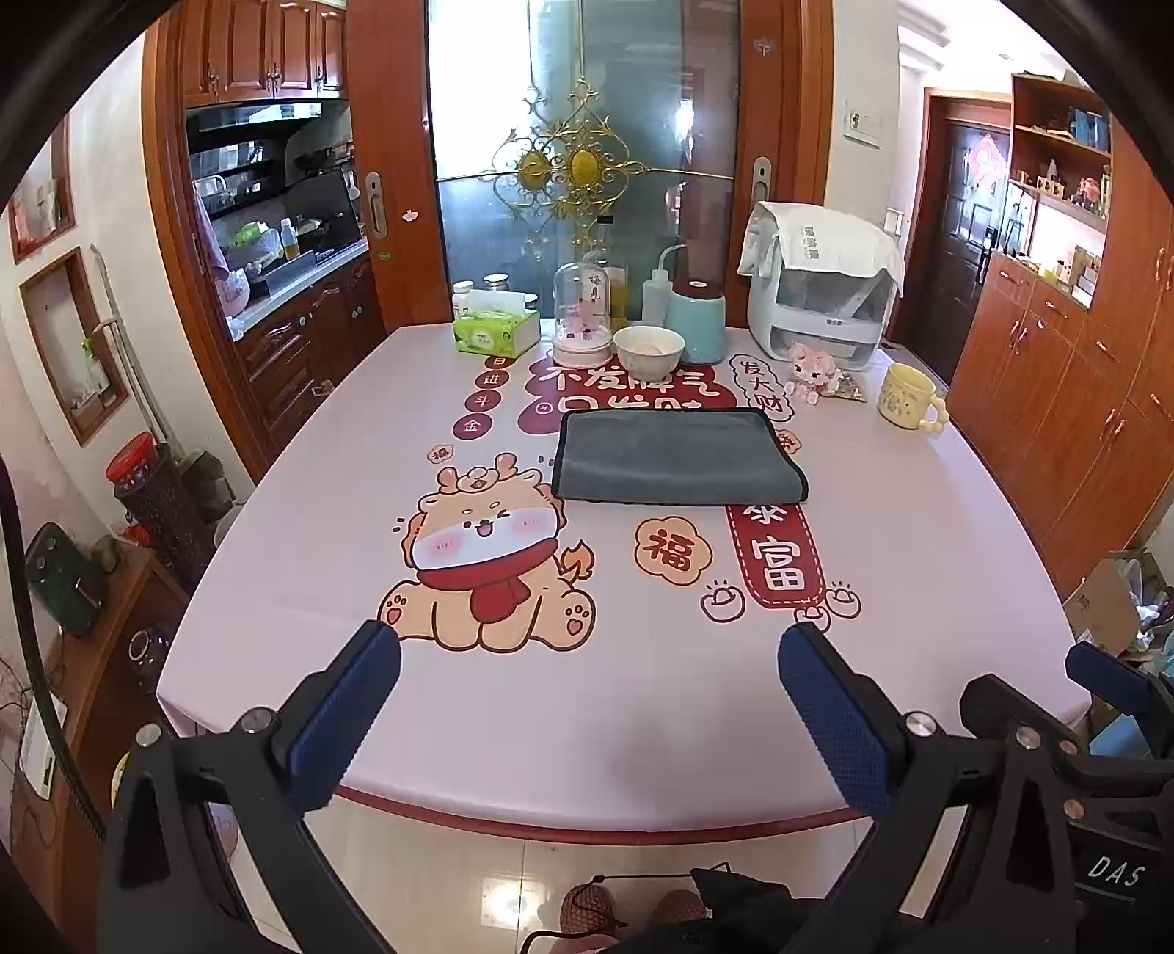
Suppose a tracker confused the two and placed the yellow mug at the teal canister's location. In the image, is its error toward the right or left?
left
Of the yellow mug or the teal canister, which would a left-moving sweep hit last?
the teal canister
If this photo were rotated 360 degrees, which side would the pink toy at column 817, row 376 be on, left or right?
right
